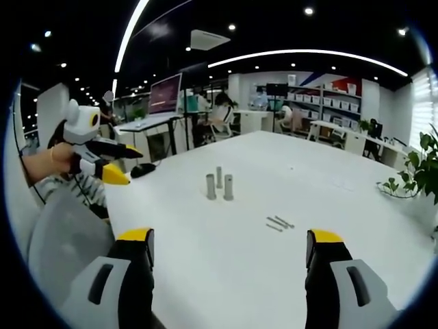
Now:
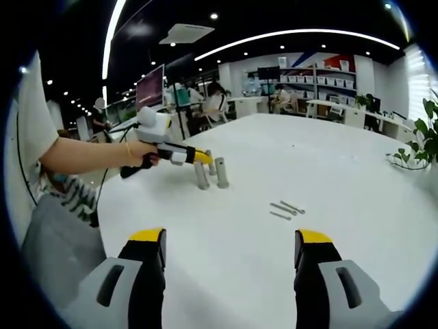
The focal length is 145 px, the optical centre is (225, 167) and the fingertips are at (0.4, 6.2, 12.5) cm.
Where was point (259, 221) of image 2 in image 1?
[256, 231]
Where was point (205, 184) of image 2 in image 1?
[213, 195]
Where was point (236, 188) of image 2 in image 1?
[239, 201]
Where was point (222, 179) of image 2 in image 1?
[228, 192]
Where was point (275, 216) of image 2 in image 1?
[270, 228]
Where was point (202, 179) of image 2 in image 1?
[211, 191]
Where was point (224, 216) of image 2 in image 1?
[228, 224]
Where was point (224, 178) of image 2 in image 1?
[230, 192]
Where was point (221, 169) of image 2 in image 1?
[228, 184]
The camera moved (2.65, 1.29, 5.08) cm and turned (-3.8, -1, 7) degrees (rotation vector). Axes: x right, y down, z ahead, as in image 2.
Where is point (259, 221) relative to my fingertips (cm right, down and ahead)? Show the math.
Match in image 1: (256, 231)
Lens distortion: small
With the camera's turn undone = (256, 231) rotated by (3.8, 1, -7) degrees = (265, 216)
Disparity in x = 265 − 259 = 6 px, too small to triangulate
Depth ≈ 22.0 cm
Right of the camera ≈ 5.4 cm
Down from the camera ≈ 8.8 cm
From the fingertips = (right, down, depth) − fingertips = (5.4, 8.8, 22.0) − (0.4, 6.2, 12.5) = (5.0, 2.6, 9.5) cm
If I closed now, would that point be between the fingertips? no
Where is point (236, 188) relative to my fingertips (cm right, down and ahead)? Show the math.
Match in image 1: (239, 201)
Lens distortion: small
With the camera's turn undone = (239, 201) rotated by (3.8, 1, -7) degrees = (245, 189)
Disparity in x = 245 − 236 = 9 px, too small to triangulate
Depth ≈ 30.5 cm
Right of the camera = (x − centre x) × depth ÷ focal length = (236 − 225) × 30.5 ÷ 145 = 2.3 cm
Down from the camera = (y − centre y) × depth ÷ focal length = (188 − 167) × 30.5 ÷ 145 = 4.4 cm
From the fingertips = (right, down, depth) − fingertips = (2.3, 4.4, 30.5) − (0.4, 6.2, 12.5) = (1.9, -1.8, 18.0) cm
If I closed now, would that point be between the fingertips? no
